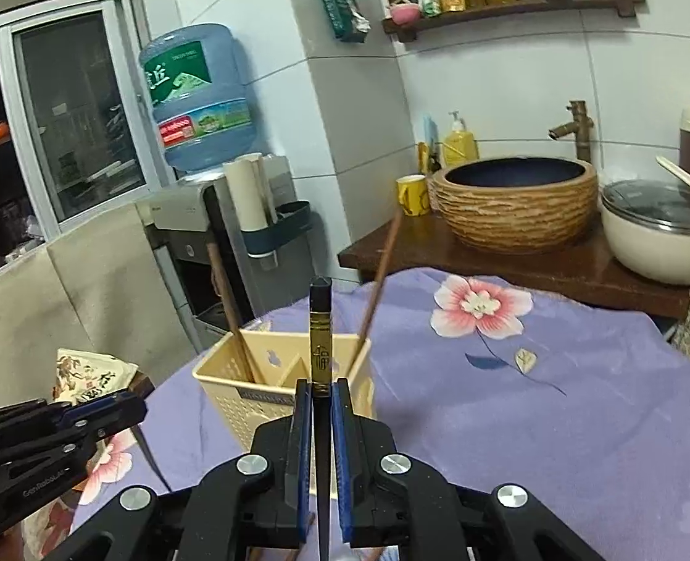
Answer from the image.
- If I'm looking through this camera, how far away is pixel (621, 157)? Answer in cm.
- 76.7 cm
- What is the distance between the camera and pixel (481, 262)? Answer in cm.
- 71.7 cm
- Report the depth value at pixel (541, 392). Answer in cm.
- 37.9 cm
